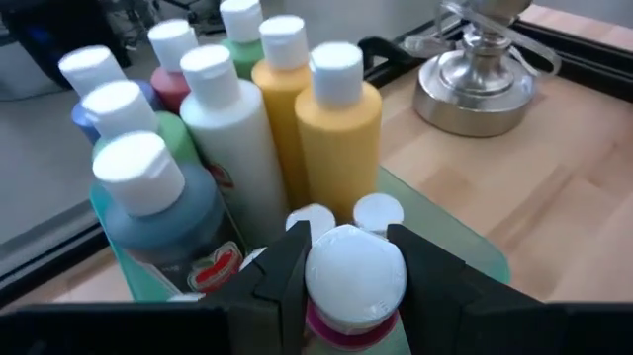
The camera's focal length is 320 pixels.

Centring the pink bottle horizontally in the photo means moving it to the right.
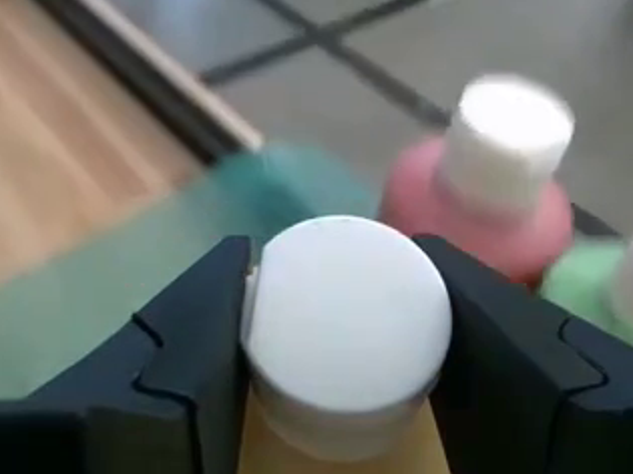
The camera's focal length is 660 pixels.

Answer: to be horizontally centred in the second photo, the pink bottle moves left.
